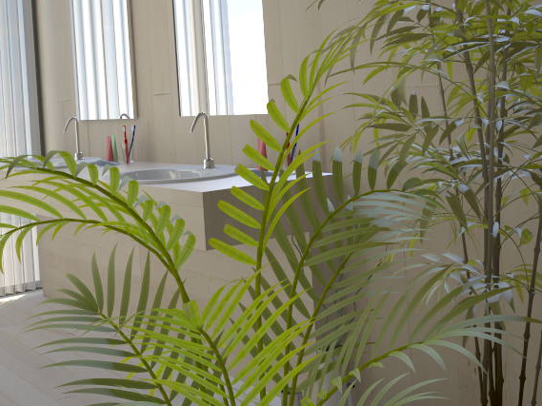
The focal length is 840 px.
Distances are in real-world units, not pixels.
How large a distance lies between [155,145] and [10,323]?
3.98 feet

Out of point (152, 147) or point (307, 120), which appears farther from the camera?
point (152, 147)

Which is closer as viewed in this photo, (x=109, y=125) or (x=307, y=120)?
(x=307, y=120)

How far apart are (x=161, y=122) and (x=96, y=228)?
0.70 meters

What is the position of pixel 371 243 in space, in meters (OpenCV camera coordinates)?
(0.15, 0.06, 1.25)

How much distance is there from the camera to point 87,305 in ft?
4.66

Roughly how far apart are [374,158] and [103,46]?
291 cm

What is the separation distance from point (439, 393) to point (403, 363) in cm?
15

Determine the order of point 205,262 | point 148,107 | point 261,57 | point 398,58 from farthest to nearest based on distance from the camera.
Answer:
1. point 148,107
2. point 205,262
3. point 261,57
4. point 398,58

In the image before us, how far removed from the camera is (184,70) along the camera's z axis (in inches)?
140

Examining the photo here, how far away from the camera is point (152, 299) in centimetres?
372

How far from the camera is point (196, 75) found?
3.48 meters

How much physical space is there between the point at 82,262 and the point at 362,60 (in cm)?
219

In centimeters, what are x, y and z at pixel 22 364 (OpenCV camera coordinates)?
(-103, 66, 357)

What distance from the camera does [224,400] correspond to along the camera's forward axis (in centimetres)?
139

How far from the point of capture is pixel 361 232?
4.15 feet

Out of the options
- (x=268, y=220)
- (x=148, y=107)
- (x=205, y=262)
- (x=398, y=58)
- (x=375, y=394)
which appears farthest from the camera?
(x=148, y=107)

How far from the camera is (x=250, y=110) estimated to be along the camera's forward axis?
3197 millimetres

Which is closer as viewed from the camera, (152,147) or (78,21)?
(152,147)

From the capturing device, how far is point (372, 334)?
9.20 feet

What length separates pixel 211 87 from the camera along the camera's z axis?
11.1 ft

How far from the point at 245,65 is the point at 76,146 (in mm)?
1327

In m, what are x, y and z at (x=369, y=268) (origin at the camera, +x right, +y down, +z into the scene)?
(0.32, 0.21, 2.78)
